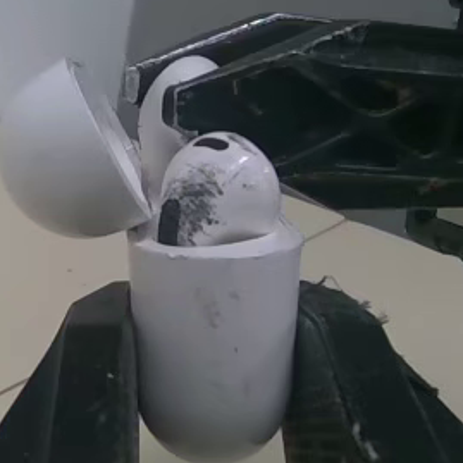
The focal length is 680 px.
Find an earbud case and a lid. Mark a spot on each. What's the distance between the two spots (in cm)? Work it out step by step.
Earbud case: pixel (209, 351), depth ≈ 7.3 cm
Lid: pixel (64, 150), depth ≈ 7.3 cm
Difference across the image ≈ 2.7 cm
Depth difference = 7.3 - 7.3 = 0.0 cm
Straight-line distance = √(difference across the image² + depth difference²) = √(2.7² + 0.0²) = 2.7 cm
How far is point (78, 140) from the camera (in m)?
0.073
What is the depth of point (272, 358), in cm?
7.6
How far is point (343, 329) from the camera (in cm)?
7.6
